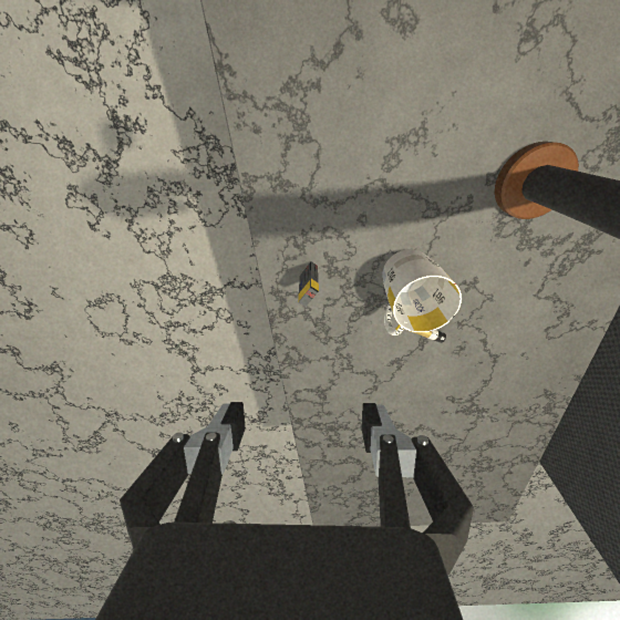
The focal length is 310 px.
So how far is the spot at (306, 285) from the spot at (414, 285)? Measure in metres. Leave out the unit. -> 0.180
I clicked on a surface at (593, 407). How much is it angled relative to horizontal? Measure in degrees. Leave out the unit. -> 90
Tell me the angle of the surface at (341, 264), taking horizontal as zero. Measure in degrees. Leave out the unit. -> 0
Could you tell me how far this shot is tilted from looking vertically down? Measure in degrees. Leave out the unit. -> 33
